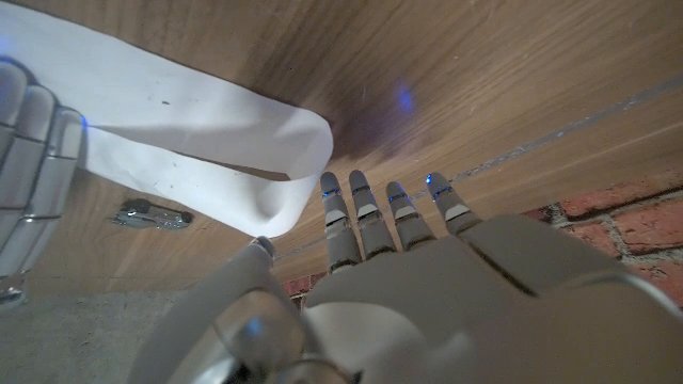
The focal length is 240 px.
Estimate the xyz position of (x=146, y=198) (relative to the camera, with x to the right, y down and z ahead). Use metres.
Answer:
(-0.190, 0.001, 0.238)

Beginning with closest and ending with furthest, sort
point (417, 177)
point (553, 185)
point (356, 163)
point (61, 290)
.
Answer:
point (356, 163)
point (417, 177)
point (553, 185)
point (61, 290)

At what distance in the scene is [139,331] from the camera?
67.7 cm

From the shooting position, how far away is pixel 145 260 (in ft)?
1.421

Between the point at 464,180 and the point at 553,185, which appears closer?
the point at 464,180

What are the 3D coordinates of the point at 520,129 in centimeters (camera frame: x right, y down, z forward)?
(16.4, -5.6, 21.2)

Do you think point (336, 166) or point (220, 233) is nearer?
point (336, 166)

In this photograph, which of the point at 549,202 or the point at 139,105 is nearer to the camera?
the point at 139,105

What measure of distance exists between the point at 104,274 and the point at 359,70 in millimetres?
623

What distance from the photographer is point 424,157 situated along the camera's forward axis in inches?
9.25

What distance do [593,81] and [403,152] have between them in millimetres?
138

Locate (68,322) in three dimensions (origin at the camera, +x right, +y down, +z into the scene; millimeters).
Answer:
(-662, 284, 588)

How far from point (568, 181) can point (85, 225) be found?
62.6cm

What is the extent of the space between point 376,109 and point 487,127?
10.7 centimetres

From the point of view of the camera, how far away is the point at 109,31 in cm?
10.7

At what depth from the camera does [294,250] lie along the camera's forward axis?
0.493 metres

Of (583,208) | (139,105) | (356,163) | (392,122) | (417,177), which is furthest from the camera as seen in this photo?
(583,208)

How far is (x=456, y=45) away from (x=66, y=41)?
19.2 cm

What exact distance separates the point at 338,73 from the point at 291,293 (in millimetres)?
885

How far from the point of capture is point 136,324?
2.214ft

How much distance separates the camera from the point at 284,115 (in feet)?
0.530

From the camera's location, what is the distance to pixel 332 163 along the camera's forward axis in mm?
223

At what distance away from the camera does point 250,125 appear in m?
0.164
